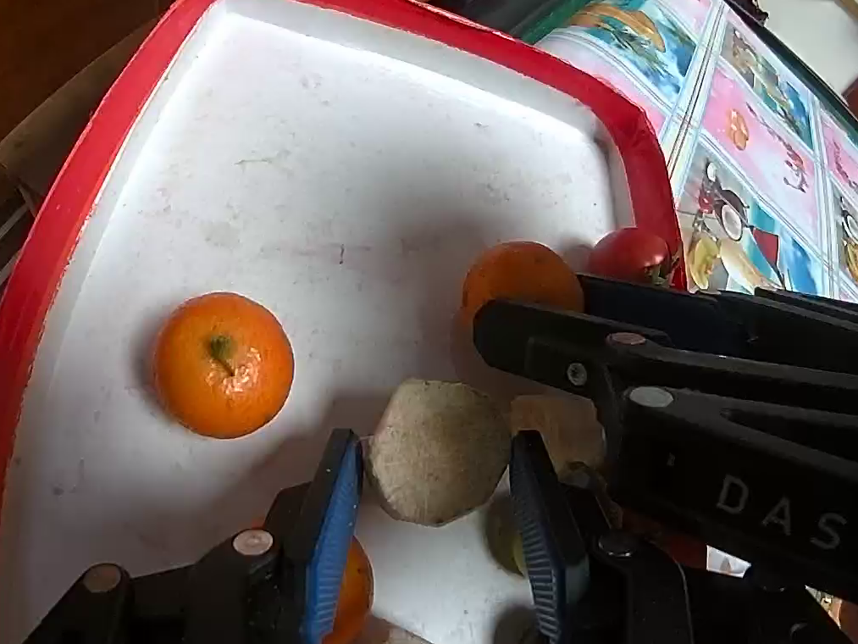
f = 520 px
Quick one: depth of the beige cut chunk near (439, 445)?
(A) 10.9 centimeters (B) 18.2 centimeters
A
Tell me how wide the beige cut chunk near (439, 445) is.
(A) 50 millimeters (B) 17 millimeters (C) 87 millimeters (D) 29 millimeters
D
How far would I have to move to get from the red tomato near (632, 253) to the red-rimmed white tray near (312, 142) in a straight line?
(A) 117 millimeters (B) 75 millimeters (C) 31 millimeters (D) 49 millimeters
A
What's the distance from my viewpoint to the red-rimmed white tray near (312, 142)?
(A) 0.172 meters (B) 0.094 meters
A
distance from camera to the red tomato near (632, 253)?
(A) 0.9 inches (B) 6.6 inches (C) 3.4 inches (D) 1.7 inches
B
